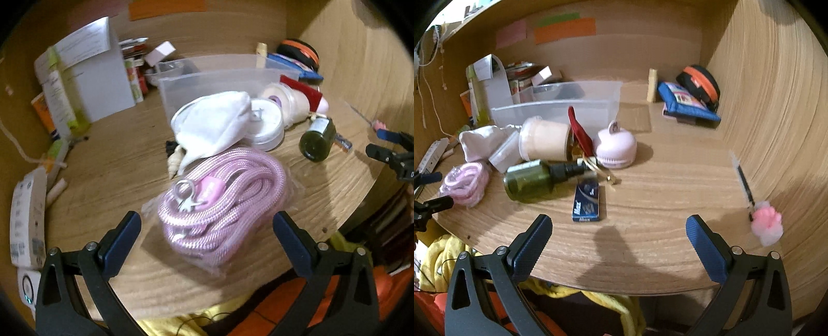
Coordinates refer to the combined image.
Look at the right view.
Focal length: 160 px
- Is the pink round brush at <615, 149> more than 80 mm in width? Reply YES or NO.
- NO
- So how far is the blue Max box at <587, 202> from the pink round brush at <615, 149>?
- 75 mm
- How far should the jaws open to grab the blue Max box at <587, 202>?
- 26 mm
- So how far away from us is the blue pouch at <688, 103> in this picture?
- 295 mm
